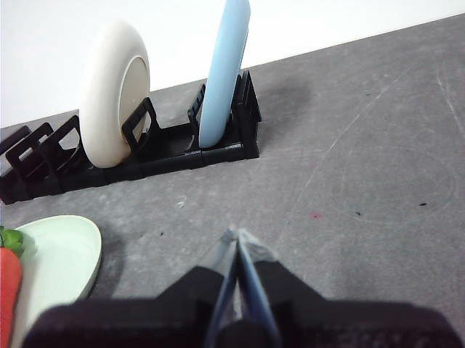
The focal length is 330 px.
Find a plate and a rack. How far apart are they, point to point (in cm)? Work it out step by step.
Plate: pixel (117, 72), depth ≈ 38.0 cm
Rack: pixel (44, 170), depth ≈ 51.0 cm
Difference across the image ≈ 19.5 cm
Depth difference = 51.0 - 38.0 = 13.0 cm
Total distance = √(difference across the image² + depth difference²) = √(19.5² + 13.0²) = 23.4 cm
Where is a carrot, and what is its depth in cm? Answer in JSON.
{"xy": [10, 264], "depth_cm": 33.0}
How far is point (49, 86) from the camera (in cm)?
82.6
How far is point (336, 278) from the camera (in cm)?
24.4
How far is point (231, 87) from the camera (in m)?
0.360
